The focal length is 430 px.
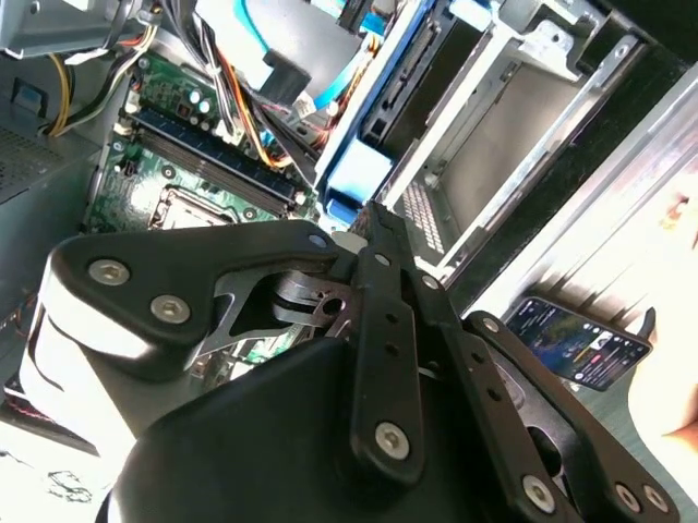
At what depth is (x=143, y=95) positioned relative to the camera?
33.1 centimetres

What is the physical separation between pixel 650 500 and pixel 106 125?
405 millimetres

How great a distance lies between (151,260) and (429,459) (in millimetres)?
61

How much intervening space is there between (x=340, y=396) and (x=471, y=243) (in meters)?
0.154

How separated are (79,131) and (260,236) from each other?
13.37 inches

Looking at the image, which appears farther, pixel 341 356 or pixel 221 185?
pixel 221 185

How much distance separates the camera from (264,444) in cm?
6.2

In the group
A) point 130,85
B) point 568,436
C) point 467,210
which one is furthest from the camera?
point 130,85

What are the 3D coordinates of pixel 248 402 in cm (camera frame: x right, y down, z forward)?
(-1.6, 2.2, 6.7)

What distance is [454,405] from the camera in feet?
0.280

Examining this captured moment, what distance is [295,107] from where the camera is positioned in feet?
0.967

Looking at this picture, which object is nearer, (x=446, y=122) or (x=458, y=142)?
(x=446, y=122)

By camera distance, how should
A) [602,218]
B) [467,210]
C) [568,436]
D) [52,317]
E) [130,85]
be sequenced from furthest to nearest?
[602,218] > [130,85] > [467,210] > [568,436] > [52,317]

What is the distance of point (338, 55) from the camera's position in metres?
0.326

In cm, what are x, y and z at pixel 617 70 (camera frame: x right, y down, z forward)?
(10.8, -7.5, 17.0)

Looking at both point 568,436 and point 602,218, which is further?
point 602,218

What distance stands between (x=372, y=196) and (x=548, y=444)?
14.2cm

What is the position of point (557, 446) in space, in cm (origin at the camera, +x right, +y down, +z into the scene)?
(4.7, 4.2, 9.6)

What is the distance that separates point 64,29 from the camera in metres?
0.222

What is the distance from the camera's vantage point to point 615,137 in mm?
179

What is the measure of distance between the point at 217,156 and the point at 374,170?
0.170m

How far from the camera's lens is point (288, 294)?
0.111 metres

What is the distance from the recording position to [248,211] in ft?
1.236
